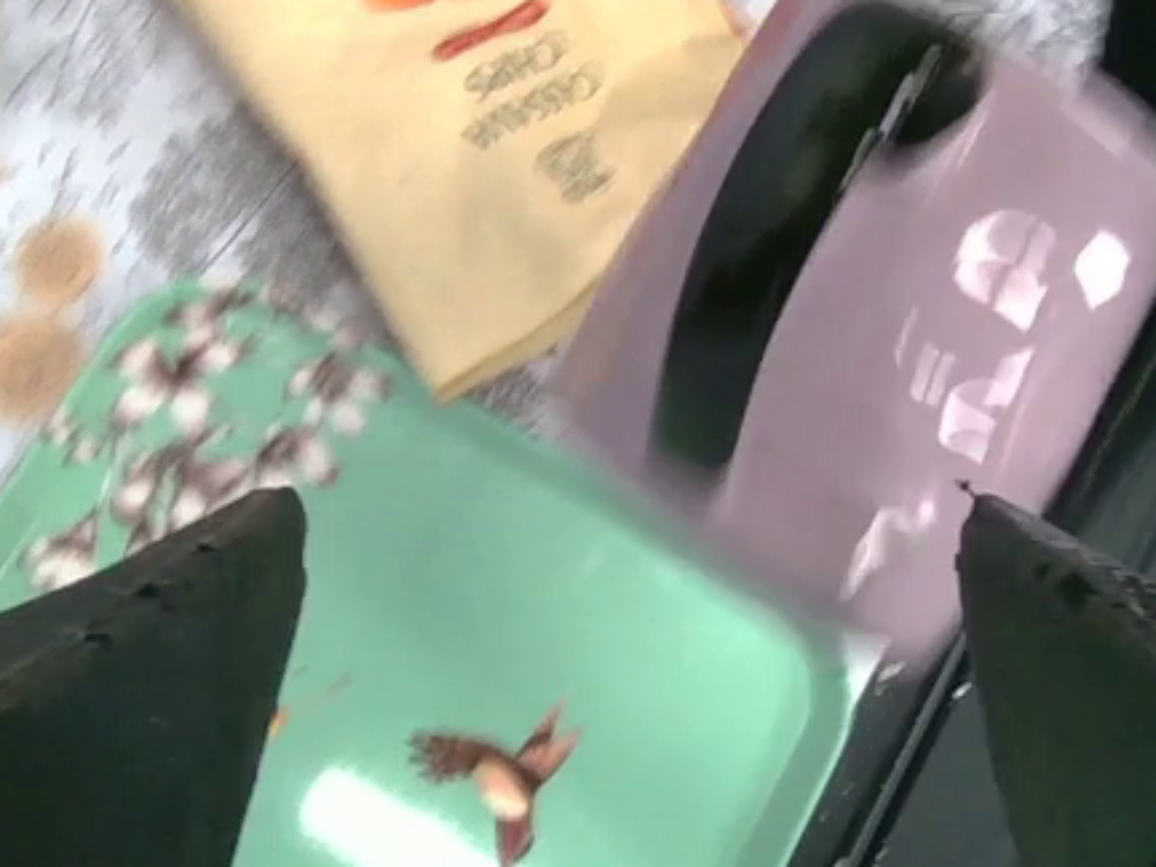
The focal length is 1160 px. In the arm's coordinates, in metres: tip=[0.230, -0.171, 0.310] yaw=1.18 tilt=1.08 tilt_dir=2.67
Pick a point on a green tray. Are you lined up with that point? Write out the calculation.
Green tray: at (504, 603)
Spot straight below the gripper: (512, 574)
Offset right in the picture: about -0.002 m
Offset up in the picture: about -0.011 m
Picture right, in the arm's axes = (cos(yaw), sin(yaw)) = (cos(1.18), sin(1.18)) = (0.381, 0.925)
Picture up, in the arm's axes = (-sin(yaw), cos(yaw)) = (-0.925, 0.381)
Move = offset right * picture right + offset up * picture up = -0.002 * (0.381, 0.925) + (-0.011) * (-0.925, 0.381) = (0.009, -0.006) m
New position = tip + move = (0.230, -0.171) + (0.009, -0.006) = (0.239, -0.177) m
Distance to move = sqrt(0.009^2 + (-0.006)^2) = 0.011 m
Lined up (within 0.02 m)? 0.011 < 0.02, so yes
